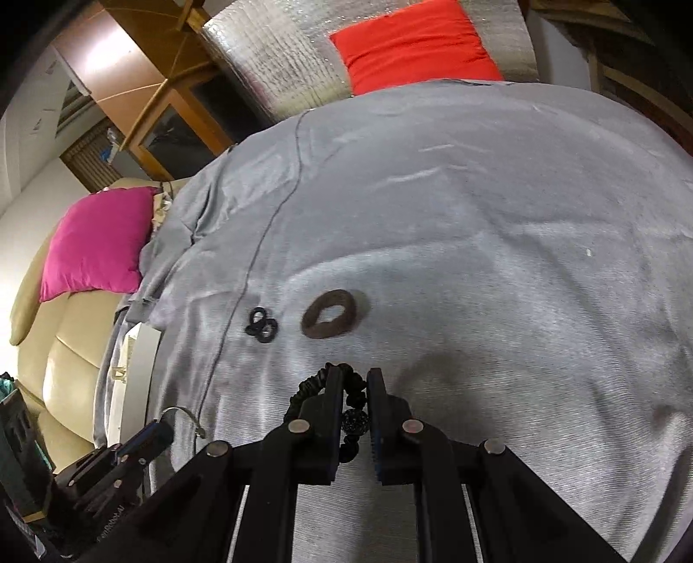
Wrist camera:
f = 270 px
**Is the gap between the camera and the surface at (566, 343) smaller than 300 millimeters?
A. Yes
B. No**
A

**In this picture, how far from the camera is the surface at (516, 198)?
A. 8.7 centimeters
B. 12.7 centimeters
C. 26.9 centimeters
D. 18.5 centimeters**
D

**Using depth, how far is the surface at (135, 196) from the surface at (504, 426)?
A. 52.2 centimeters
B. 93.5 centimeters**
B

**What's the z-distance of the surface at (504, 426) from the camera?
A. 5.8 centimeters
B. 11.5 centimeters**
B

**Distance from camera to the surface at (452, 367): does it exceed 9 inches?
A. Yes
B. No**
B

